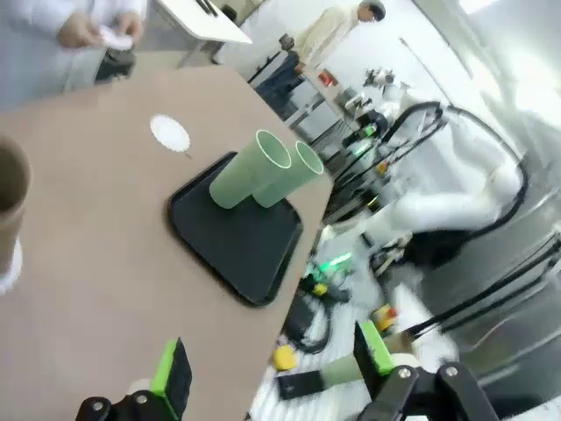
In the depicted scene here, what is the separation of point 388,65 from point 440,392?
3416mm

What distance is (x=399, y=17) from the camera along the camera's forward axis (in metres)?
2.617

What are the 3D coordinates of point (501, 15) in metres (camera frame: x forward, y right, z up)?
(1.924, 2.057, 1.827)

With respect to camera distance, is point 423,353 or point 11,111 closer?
point 11,111

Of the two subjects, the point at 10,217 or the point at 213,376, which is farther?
the point at 213,376

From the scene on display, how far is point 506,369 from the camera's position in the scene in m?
1.921

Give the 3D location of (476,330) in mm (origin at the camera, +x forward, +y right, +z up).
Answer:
(2547, 1967, -1116)

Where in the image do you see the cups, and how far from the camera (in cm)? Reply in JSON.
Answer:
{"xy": [250, 168], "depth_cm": 55.5}

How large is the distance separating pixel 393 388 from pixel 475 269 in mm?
3899

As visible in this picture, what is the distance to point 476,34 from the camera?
2518 mm

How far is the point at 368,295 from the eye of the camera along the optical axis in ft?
3.936

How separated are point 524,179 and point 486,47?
9.605ft

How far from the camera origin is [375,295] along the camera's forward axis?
4.069 feet

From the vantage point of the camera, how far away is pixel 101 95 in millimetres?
493

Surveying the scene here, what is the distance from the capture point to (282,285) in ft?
2.041

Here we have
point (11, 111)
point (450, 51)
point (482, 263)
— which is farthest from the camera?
point (482, 263)

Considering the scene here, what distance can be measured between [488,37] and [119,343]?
3862mm

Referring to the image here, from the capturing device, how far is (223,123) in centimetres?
76.1
